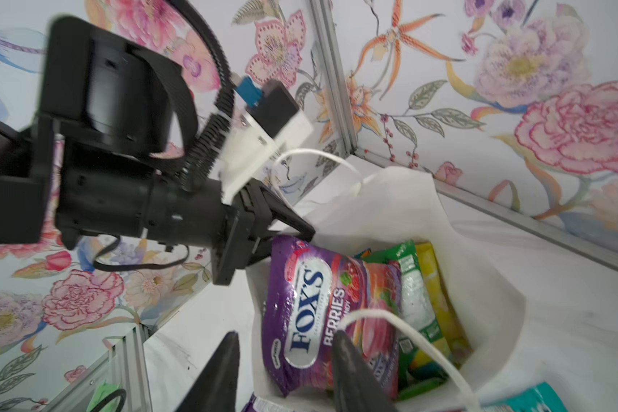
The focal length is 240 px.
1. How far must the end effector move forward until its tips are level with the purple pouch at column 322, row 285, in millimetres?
128
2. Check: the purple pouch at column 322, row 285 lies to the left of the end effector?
No.
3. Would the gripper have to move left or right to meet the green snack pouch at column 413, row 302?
right
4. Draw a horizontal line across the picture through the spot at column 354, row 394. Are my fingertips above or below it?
Above.
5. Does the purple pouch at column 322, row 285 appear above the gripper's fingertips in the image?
Yes.
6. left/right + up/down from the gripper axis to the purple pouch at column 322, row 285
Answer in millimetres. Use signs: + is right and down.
43, 95
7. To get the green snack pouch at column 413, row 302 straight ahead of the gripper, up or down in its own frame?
down
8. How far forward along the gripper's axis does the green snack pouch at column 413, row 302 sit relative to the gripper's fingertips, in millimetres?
151
